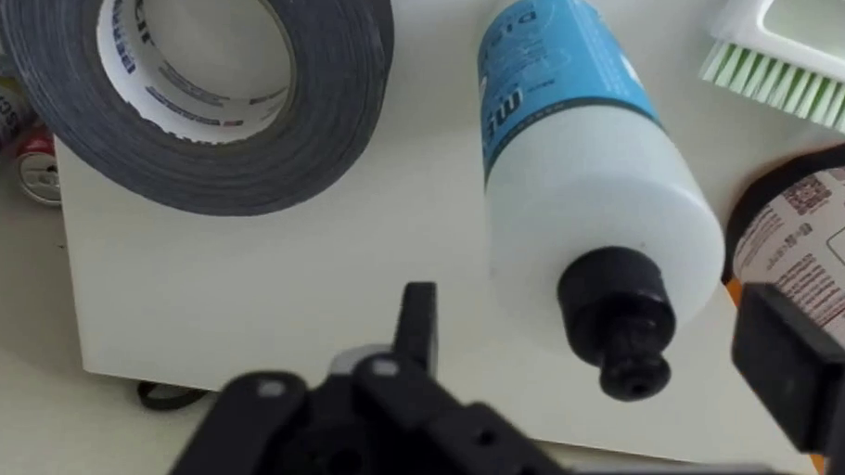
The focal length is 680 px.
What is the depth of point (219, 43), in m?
0.319
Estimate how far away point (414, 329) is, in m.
0.134
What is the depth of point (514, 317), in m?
0.186
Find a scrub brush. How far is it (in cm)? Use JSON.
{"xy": [788, 75], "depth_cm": 29.4}
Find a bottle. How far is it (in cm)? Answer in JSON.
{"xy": [607, 245], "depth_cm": 16.8}
